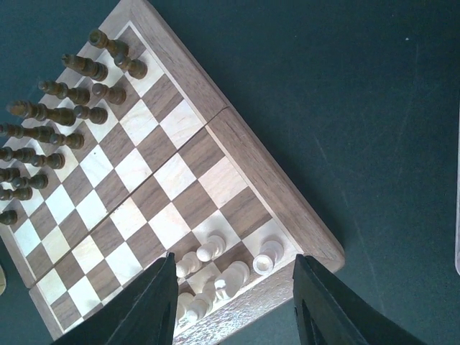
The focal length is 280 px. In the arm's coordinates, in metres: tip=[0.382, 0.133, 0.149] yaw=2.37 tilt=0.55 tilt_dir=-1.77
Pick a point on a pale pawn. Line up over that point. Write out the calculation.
Pale pawn: pixel (213, 248)
Spot straight below the gripper: (284, 219)
Offset right in the image: about -0.049 m
Offset up in the image: about -0.021 m
Image right, in the arm's axes = (cos(yaw), sin(yaw)) = (cos(2.37), sin(2.37)) = (-0.717, 0.697)
Image up, in the arm's axes = (-sin(yaw), cos(yaw)) = (-0.697, -0.717)
Move = offset right * image right + offset up * image up = -0.049 * (-0.717, 0.697) + (-0.021) * (-0.697, -0.717) = (0.050, -0.019) m
Goal = tip + move = (0.382, 0.133) + (0.050, -0.019) = (0.432, 0.114) m
Distance to move = sqrt(0.050^2 + (-0.019)^2) = 0.053 m
Lined up already (within 0.02 m)? 0.053 >= 0.02, so no
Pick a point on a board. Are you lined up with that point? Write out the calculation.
Board: pixel (175, 172)
Spot straight below the gripper: (284, 219)
Offset right in the image: about -0.089 m
Offset up in the image: about 0.034 m
Image right, in the arm's axes = (cos(yaw), sin(yaw)) = (cos(2.37), sin(2.37)) = (-0.717, 0.697)
Image up, in the arm's axes = (-sin(yaw), cos(yaw)) = (-0.697, -0.717)
Move = offset right * image right + offset up * image up = -0.089 * (-0.717, 0.697) + 0.034 * (-0.697, -0.717) = (0.040, -0.086) m
Goal = tip + move = (0.382, 0.133) + (0.040, -0.086) = (0.422, 0.047) m
Distance to move = sqrt(0.040^2 + (-0.086)^2) = 0.095 m
Lined up (within 0.02 m)? 0.095 >= 0.02, so no
